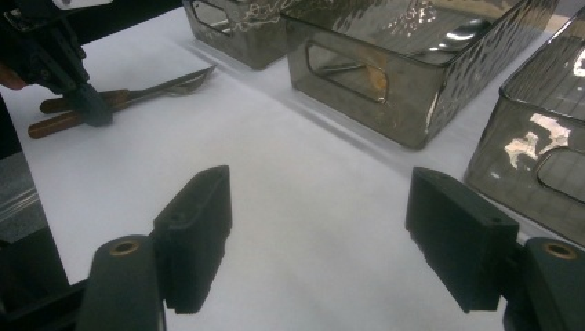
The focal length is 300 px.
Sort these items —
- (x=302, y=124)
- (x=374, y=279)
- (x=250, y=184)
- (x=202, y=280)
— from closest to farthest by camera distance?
(x=202, y=280)
(x=374, y=279)
(x=250, y=184)
(x=302, y=124)

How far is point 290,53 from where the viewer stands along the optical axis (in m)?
0.28

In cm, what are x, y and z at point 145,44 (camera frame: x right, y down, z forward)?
(-20.7, -17.4, 42.3)

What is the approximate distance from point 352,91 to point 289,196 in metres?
0.10

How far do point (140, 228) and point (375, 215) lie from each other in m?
0.17

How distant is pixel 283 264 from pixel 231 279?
1.34 inches

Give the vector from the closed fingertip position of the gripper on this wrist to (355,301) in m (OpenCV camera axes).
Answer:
(0.027, 0.069, 0.058)

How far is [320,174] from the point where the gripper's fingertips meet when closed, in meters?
0.12

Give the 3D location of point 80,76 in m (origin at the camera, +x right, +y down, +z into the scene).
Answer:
(-0.202, -0.087, 0.285)

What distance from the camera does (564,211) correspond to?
16.7 centimetres

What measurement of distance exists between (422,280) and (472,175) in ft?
0.27

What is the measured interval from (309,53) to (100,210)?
0.21 metres

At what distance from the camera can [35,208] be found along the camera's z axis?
110.7 centimetres

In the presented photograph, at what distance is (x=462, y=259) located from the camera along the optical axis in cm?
7.4

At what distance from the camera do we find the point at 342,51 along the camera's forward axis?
22.8 centimetres

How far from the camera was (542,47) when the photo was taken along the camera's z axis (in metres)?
0.18

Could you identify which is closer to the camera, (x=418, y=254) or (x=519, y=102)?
(x=519, y=102)

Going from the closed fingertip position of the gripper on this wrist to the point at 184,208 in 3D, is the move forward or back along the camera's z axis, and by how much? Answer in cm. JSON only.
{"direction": "back", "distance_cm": 4.0}

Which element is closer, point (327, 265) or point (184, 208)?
point (184, 208)

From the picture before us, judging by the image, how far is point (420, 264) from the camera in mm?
180

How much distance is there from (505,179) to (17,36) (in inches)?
14.62

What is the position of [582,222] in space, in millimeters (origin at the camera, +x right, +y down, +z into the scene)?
(160, 31, 163)

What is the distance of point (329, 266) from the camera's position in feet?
0.61

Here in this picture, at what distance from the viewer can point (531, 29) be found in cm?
28.7

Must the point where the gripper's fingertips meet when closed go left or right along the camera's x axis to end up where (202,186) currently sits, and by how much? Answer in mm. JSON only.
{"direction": "left", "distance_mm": 34}

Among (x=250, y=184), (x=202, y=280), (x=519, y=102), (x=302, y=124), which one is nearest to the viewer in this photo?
(x=202, y=280)
